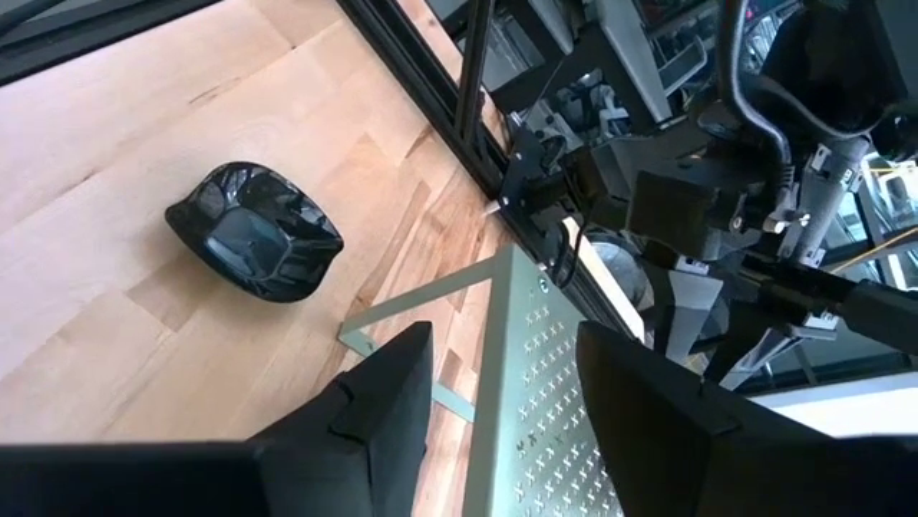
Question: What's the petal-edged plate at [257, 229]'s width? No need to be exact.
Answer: 9 cm

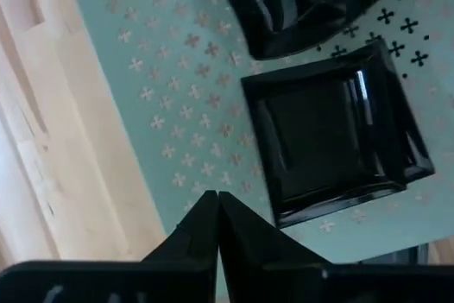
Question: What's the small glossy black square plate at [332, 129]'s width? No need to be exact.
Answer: 7 cm

